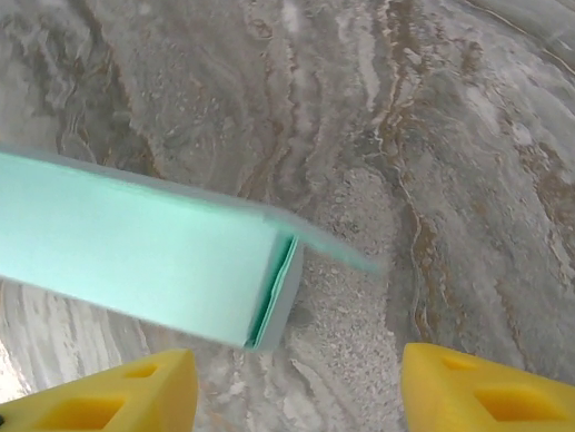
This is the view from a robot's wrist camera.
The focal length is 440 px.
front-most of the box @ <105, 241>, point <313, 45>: The box @ <105, 241>
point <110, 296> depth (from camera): 13 cm
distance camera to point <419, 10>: 33 cm
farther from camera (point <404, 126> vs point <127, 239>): Point <404, 126>
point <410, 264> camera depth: 26 cm
